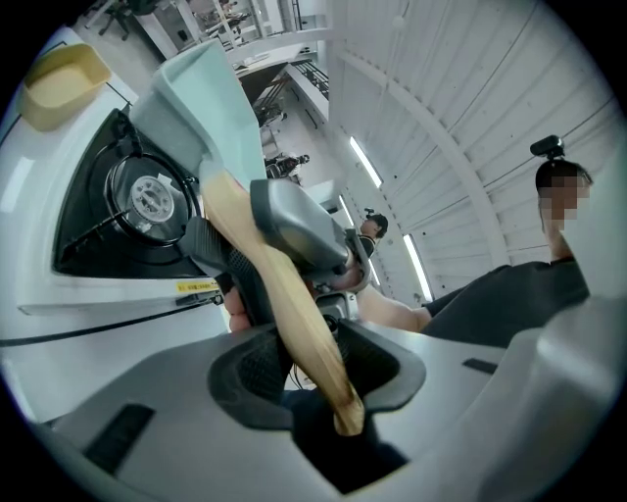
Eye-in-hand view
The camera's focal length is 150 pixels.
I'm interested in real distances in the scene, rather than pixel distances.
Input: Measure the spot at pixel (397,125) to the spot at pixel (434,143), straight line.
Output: 0.76 m
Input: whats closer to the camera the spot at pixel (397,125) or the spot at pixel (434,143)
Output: the spot at pixel (434,143)
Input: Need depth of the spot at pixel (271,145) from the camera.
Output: 4.01 m
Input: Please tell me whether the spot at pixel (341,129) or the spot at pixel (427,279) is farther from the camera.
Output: the spot at pixel (341,129)
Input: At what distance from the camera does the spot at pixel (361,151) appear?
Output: 2.38 m
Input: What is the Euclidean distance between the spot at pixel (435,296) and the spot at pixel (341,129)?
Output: 4.71 m
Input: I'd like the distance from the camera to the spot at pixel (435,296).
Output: 2.41 m
